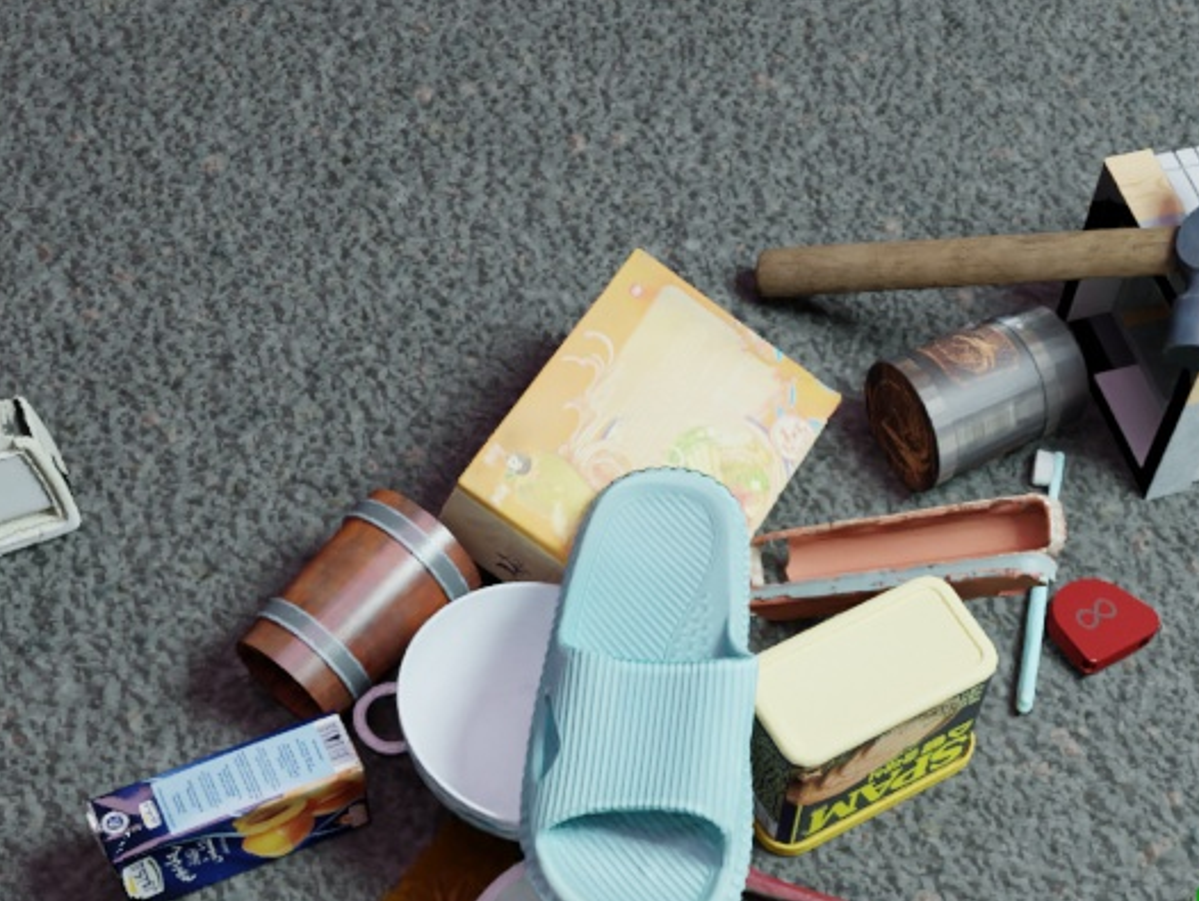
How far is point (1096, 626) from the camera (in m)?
1.190
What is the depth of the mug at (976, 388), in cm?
124.0
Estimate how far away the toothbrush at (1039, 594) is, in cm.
121.0
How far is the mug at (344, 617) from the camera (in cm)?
110.7
